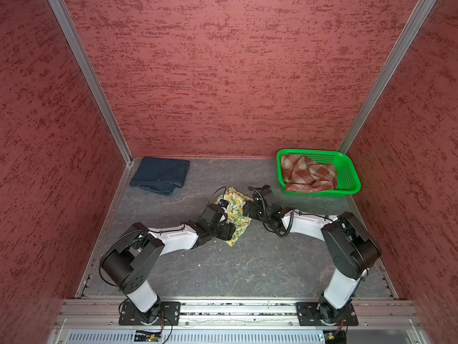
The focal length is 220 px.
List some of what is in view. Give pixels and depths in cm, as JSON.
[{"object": "reddish brown skirt", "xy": [299, 174], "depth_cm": 111.2}, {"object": "green plastic basket", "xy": [348, 181], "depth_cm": 108.6}, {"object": "aluminium front rail", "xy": [79, 310], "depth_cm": 134.8}, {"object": "slotted cable duct", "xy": [74, 337], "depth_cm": 71.2}]
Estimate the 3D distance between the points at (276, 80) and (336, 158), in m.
0.540
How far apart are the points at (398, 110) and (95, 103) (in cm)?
126.0
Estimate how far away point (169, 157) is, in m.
1.238
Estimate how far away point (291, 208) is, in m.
0.721
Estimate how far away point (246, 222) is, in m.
0.973
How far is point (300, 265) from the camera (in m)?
0.871
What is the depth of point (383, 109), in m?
0.934
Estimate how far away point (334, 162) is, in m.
1.166
